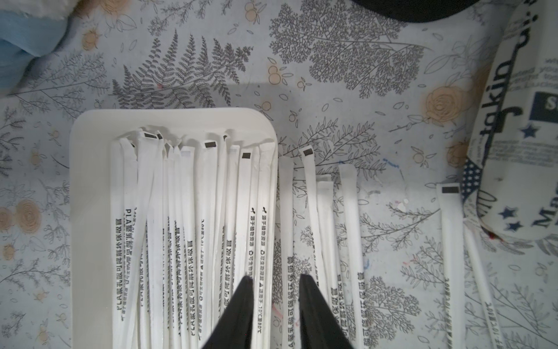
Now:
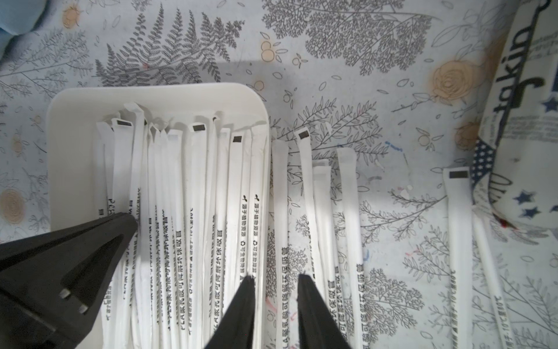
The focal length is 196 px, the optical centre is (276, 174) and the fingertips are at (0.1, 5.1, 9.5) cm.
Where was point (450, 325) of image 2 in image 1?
[445, 329]
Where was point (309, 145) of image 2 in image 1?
[313, 161]
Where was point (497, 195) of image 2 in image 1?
[484, 210]
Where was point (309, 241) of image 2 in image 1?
[313, 251]
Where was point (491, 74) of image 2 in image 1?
[477, 99]
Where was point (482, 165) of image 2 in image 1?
[471, 182]
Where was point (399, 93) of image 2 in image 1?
[395, 115]
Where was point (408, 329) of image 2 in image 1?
[406, 333]
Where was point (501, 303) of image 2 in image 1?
[491, 309]
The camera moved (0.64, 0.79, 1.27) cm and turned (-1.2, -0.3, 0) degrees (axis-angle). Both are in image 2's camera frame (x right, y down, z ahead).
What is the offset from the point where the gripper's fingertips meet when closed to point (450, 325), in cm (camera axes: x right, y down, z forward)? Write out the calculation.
In image 1: (445, 329)
Lens distortion: small
Corrected for the turn = (445, 329) rotated by (1.2, 0.3, 0) degrees = (444, 323)
Parallax in x = 444 - 450 = -6 px, too small to triangulate
Depth by eye ~ 15.0 cm
Right of the camera ~ 13.4 cm
Down from the camera ~ 10.8 cm
Offset = (right, down, depth) - fingertips = (13.4, 10.8, 15.0) - (0.1, 5.1, 9.5) = (13.3, 5.7, 5.5) cm
If I closed now, would that point be between the fingertips? no
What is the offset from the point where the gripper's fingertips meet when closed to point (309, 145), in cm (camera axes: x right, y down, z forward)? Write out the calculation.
In image 1: (313, 161)
Lens distortion: small, but non-square pixels can throw off triangulation
Depth by eye ~ 15.4 cm
Right of the camera ~ 2.6 cm
Down from the camera ~ -2.1 cm
Offset = (right, down, depth) - fingertips = (2.6, -2.1, 15.4) - (0.1, 5.1, 9.5) = (2.5, -7.2, 5.9) cm
If I closed now, would that point be between the fingertips? no
